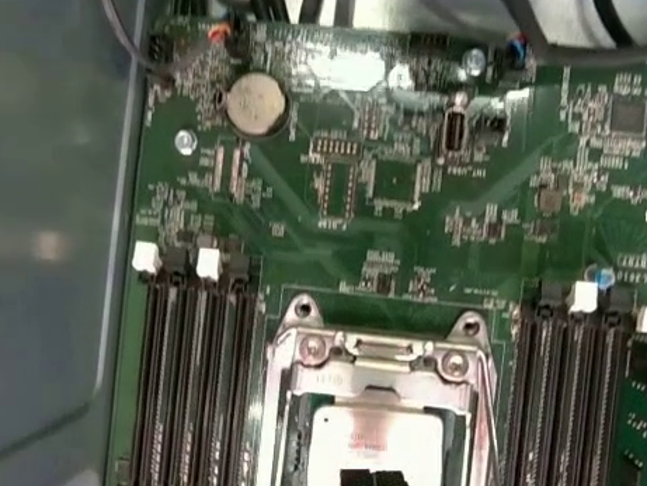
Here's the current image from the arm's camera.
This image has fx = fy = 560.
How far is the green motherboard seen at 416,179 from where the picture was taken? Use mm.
186 millimetres

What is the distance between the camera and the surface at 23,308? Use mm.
140 millimetres

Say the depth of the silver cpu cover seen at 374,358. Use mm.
178 millimetres

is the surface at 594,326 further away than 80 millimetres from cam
yep

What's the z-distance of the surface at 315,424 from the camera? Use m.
0.176 metres

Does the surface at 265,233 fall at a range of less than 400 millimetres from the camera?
yep

